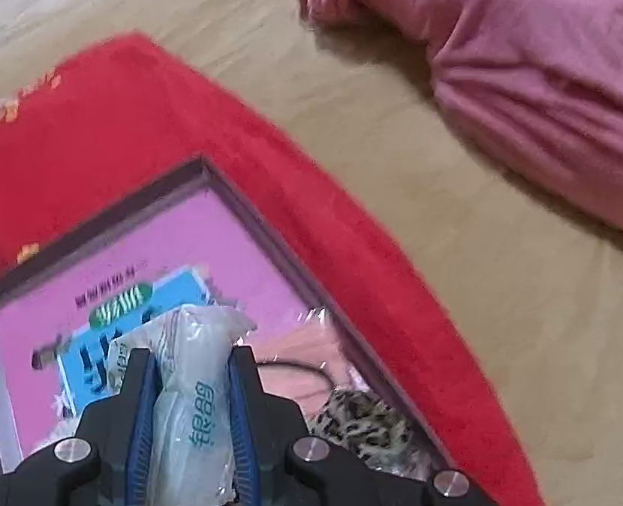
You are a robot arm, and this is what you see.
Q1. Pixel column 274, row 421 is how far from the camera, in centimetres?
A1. About 9.1 centimetres.

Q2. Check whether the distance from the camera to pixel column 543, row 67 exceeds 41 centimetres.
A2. Nope.

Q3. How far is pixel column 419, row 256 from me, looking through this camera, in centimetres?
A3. About 29.6 centimetres.

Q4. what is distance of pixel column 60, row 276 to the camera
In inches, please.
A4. About 12.4 inches.

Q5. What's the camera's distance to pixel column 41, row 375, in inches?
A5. About 10.6 inches.

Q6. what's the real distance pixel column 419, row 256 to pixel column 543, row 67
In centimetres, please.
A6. About 15.6 centimetres.

